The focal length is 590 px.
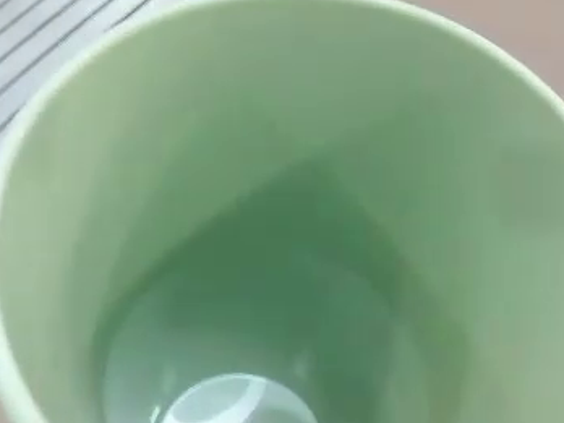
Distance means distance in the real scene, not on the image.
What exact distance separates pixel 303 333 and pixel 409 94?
6.7cm

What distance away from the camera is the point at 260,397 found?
153 millimetres

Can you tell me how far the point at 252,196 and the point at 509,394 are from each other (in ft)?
0.20

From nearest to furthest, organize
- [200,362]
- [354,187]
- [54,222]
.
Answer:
[54,222] < [354,187] < [200,362]

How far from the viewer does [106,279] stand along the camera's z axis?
0.11 m

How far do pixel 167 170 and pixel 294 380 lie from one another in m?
0.07

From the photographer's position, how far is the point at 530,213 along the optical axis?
89 millimetres

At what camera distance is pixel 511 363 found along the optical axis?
0.289ft

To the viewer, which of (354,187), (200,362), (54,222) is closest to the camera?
(54,222)

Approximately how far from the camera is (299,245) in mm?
125

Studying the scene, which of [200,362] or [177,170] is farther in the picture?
[200,362]

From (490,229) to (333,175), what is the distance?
32mm

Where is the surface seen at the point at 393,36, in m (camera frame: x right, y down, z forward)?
(0.019, -0.029, 0.093)

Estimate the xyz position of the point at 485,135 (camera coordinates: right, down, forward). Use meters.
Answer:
(0.034, -0.012, 0.093)

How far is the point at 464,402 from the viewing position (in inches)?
3.85

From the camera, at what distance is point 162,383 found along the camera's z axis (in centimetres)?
14.3

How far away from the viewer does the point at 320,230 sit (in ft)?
0.40

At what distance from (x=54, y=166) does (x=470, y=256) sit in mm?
71

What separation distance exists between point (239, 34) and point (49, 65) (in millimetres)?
444

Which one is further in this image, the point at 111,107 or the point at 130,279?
the point at 130,279

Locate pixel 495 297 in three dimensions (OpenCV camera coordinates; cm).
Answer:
(3.7, 1.5, 9.6)

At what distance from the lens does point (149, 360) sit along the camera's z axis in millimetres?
136

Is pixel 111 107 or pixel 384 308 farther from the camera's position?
pixel 384 308
